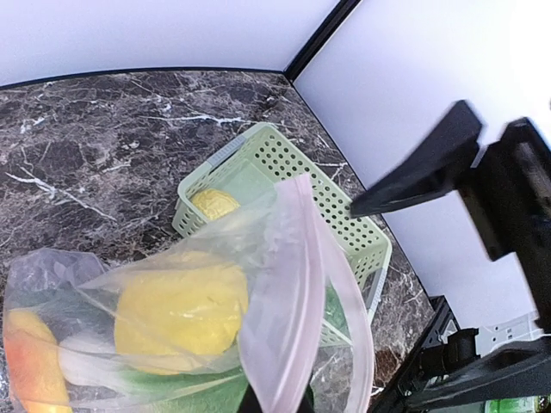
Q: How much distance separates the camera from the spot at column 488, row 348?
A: approx. 0.334 meters
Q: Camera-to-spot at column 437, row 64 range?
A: approx. 0.516 meters
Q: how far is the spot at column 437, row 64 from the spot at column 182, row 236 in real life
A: approx. 0.609 meters
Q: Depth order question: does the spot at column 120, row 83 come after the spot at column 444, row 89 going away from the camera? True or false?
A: false
